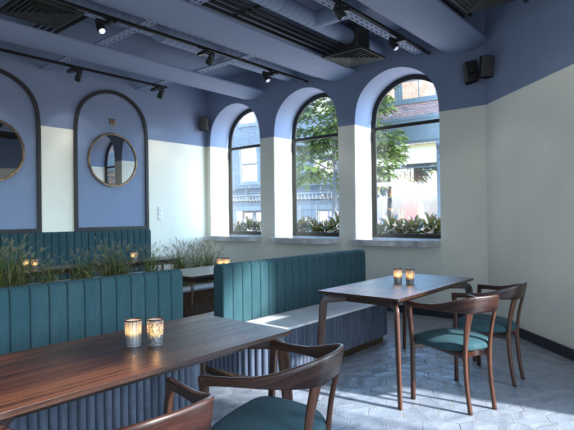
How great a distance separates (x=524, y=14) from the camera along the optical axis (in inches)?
206

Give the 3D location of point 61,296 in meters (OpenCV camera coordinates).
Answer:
(-1.36, 0.49, 3.01)

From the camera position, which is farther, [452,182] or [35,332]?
[452,182]

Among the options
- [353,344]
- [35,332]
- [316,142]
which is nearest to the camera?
[35,332]

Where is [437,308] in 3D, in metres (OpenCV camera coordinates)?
(1.03, 0.64, 3.39)

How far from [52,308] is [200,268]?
2734mm

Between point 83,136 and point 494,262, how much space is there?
6.08m

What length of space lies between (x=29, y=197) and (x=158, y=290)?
4428 millimetres

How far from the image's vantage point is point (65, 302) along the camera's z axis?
3029mm

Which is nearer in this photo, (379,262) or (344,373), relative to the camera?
(344,373)

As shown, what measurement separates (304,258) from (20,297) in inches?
103

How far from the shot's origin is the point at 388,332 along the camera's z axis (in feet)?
18.5

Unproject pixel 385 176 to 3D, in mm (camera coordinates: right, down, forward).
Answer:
(1493, -583, 7547)

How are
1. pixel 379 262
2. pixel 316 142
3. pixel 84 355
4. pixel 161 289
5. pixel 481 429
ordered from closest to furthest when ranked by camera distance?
pixel 84 355 < pixel 481 429 < pixel 161 289 < pixel 379 262 < pixel 316 142

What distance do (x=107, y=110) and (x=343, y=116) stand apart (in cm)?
372

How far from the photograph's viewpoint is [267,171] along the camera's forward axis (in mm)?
8431

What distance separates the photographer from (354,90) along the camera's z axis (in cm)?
731

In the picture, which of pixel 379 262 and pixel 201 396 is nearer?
pixel 201 396

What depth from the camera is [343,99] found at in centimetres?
744

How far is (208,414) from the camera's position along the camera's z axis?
1.51m

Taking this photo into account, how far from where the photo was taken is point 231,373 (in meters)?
4.06

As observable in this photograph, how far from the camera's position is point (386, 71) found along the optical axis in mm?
7013

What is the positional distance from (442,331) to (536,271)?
6.69 feet
